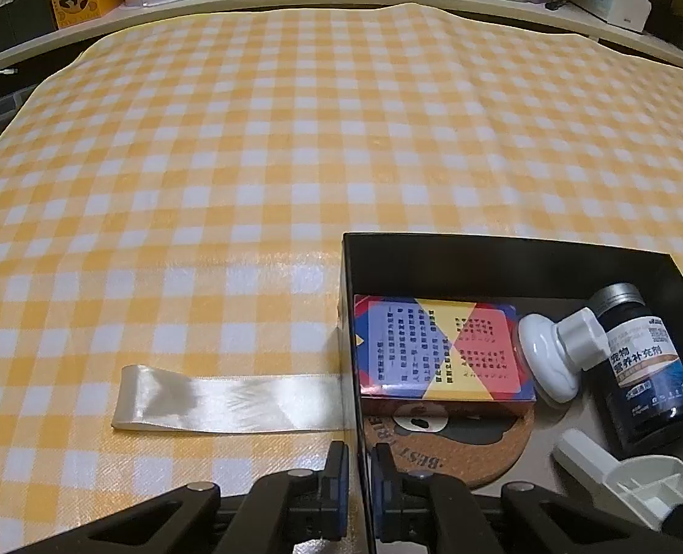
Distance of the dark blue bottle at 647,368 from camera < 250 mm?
Yes.
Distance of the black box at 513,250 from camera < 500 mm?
Yes.
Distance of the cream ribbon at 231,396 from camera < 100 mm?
No.
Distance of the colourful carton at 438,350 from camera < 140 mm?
No.
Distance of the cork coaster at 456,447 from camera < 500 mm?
Yes.
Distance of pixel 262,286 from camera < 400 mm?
Yes.
